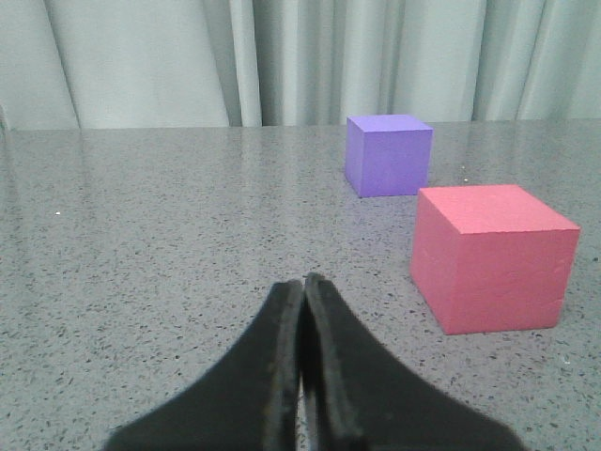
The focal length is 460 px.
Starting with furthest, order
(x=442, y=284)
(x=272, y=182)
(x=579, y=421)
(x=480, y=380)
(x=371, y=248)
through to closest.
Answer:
1. (x=272, y=182)
2. (x=371, y=248)
3. (x=442, y=284)
4. (x=480, y=380)
5. (x=579, y=421)

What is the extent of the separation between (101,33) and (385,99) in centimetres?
38.7

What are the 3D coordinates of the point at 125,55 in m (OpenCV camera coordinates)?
(-0.222, -0.188, 0.587)

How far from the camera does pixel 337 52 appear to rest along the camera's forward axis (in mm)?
637

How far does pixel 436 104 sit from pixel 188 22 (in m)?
0.358

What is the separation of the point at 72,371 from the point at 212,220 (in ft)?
0.546

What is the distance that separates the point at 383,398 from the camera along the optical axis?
0.067 metres

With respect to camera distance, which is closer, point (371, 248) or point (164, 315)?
point (164, 315)

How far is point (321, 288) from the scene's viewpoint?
0.112 m

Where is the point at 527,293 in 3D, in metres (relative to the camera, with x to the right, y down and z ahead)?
(0.113, 0.045, 0.232)

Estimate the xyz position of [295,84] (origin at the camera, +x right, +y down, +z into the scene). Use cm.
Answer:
(-0.8, -16.4, 62.9)

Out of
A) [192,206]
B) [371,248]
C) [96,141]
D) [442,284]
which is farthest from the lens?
[96,141]

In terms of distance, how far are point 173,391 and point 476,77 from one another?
2.020 feet

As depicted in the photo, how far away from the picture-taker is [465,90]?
0.660 meters

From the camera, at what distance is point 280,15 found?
60.2 cm

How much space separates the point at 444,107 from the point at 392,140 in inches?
12.64

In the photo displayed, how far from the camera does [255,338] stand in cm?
8.7

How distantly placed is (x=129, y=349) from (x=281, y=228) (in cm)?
15.0

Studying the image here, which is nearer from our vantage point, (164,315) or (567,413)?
(567,413)

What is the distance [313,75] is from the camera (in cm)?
64.5

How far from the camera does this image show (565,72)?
67.8 cm

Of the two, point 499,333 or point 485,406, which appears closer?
point 485,406

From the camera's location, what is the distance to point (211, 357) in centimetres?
22.2
